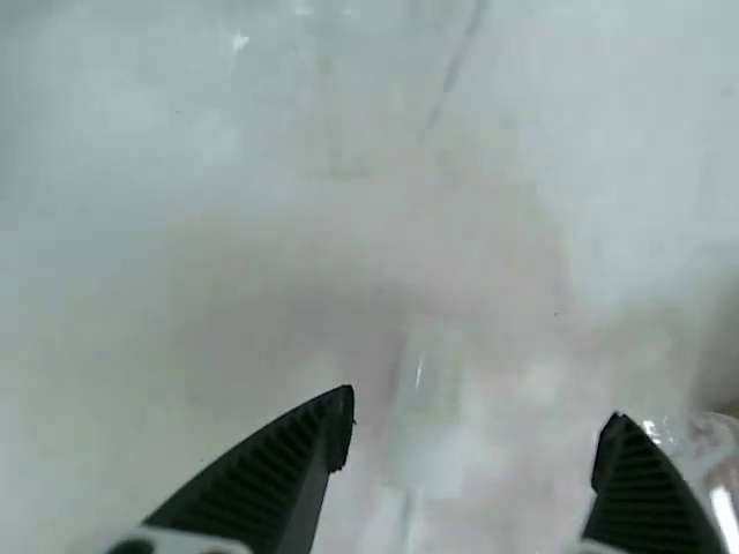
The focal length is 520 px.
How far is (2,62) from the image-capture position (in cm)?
11.7

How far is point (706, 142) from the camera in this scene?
144 mm

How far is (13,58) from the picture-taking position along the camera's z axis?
119 millimetres
